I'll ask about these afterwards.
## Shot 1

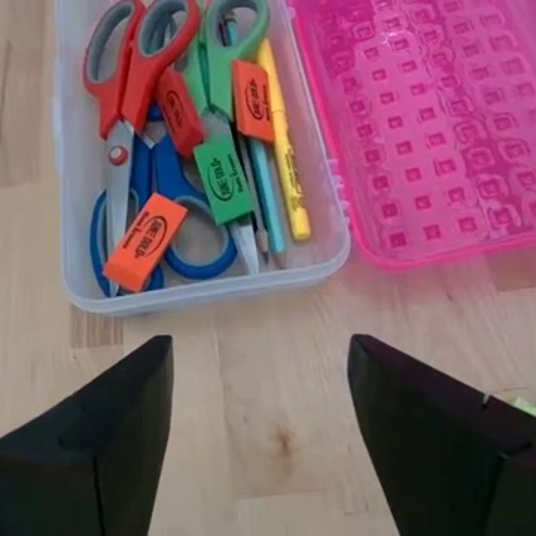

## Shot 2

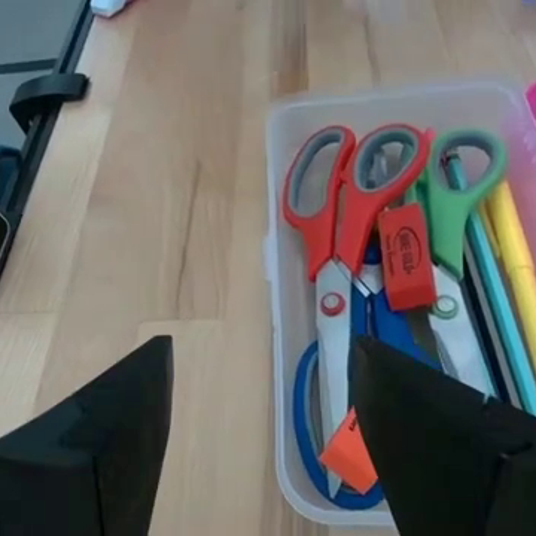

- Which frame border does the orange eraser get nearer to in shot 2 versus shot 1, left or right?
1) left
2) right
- 2
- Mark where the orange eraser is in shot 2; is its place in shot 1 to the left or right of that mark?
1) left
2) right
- 1
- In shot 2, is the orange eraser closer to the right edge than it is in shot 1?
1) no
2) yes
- 2
